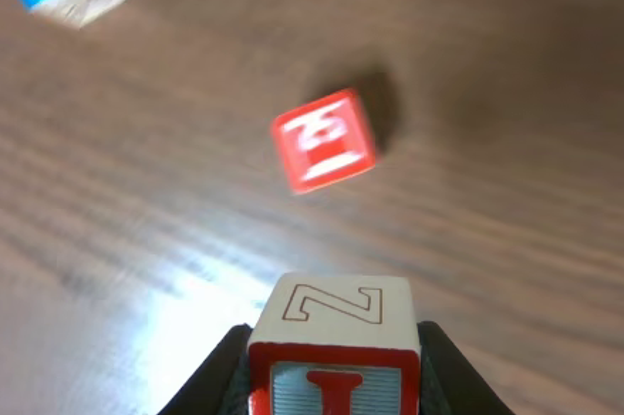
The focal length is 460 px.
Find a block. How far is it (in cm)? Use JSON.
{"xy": [334, 348], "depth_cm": 7.7}
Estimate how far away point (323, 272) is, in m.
0.202
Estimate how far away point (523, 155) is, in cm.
18.6
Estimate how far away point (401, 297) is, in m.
0.094
